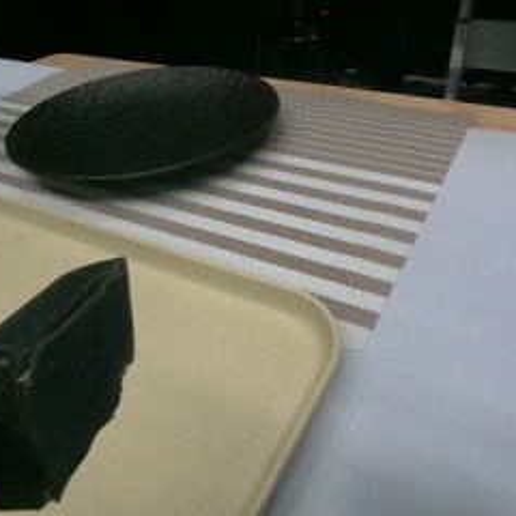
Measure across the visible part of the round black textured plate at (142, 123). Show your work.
True size ≈ 20.5 cm
Edges: (6, 146), (277, 99)
Apparent size = sqrt((277 - 6)^2 + (146 - 99)^2) = 275 px
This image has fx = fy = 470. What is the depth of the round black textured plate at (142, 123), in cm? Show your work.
Distance = focal length * true size / apparent size = 470 * 20.5 / 275 = 35.0 cm
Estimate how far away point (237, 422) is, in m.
0.180
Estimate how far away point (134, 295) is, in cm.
23.7
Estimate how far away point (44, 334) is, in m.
0.064
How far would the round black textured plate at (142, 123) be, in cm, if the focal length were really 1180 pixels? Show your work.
Distance = focal length * true size / apparent size = 1180 * 20.5 / 275 = 88.0 cm
